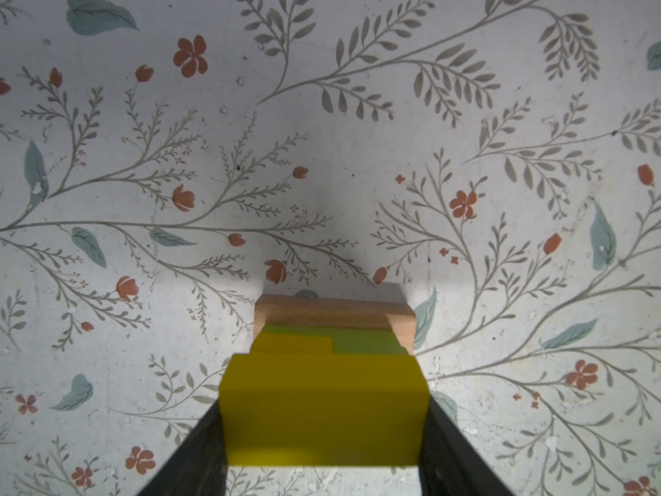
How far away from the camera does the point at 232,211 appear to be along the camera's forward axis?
0.136m

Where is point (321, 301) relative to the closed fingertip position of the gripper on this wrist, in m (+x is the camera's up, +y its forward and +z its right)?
(0.026, 0.044, -0.001)

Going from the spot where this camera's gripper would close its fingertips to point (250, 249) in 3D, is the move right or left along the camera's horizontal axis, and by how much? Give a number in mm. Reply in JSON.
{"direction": "left", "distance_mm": 37}

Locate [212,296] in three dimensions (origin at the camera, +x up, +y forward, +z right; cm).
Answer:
(-2.4, 14.2, -6.1)

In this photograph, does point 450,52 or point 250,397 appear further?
point 450,52

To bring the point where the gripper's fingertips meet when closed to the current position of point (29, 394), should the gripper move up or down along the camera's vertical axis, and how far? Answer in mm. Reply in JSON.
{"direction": "down", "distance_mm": 24}

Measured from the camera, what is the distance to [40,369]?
146 millimetres

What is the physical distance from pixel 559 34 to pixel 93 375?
277 mm

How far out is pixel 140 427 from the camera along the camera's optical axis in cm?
15.2

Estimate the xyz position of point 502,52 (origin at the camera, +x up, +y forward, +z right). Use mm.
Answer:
(82, 128, 77)

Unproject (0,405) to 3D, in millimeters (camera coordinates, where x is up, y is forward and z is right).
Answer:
(-82, 149, -183)

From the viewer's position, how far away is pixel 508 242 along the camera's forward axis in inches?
5.49

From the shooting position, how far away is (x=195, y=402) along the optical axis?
15.0 cm

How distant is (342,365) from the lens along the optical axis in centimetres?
8.8

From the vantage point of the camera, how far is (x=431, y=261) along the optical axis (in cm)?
14.0

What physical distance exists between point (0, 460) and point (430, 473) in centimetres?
23.6

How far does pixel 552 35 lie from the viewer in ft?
0.417

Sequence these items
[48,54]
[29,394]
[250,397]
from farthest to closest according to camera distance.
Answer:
[29,394]
[48,54]
[250,397]

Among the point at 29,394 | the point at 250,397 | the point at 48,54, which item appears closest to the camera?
the point at 250,397

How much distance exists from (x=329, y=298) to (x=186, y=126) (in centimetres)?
10.4

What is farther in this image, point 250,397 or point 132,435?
point 132,435

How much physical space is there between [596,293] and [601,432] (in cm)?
7.3

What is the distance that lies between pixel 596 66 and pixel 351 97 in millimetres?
111

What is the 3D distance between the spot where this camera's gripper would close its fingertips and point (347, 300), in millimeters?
56

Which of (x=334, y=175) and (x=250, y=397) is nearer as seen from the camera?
(x=250, y=397)

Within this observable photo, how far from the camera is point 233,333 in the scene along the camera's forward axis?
0.145 m

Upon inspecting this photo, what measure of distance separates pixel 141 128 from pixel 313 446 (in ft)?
0.479
